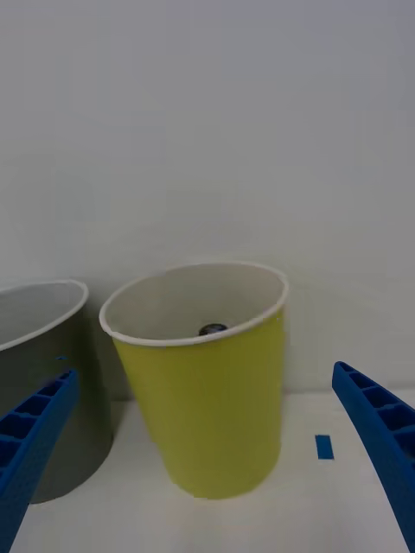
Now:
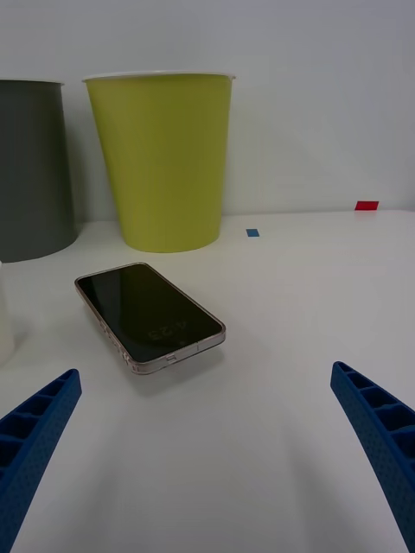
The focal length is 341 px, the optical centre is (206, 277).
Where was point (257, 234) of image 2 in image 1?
[329, 452]
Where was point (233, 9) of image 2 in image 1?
[284, 187]
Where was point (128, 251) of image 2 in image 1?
[167, 487]
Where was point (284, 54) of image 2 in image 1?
[354, 225]
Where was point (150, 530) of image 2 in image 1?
out of view
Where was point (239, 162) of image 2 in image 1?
[302, 339]
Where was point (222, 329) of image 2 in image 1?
out of view
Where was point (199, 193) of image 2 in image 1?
[249, 437]
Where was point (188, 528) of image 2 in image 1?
out of view
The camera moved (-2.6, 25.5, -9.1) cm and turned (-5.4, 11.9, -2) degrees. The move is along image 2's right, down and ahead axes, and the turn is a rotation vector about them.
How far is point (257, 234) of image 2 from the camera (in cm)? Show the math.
Same point in image 1: (329, 452)
Lens distortion: small
With the camera's turn undone = (329, 452) rotated by (5.4, -11.9, 2) degrees = (245, 409)
Shift in y = 409 - 234 = 175 px
Pixels from centre = 409 - 277 = 132 px
Depth = (focal length · move down - pixels from centre · move ahead) / shift = (341 · 25.5 - 132 · (-9.1)) / 175 = (8695.5 - (-1201.2)) / 175 = 9896.7 / 175 = 56.6 cm
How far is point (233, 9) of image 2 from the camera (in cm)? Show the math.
Same point in image 1: (284, 187)
Lens distortion: too large to triangulate
Estimated depth ≈ 50.0 cm
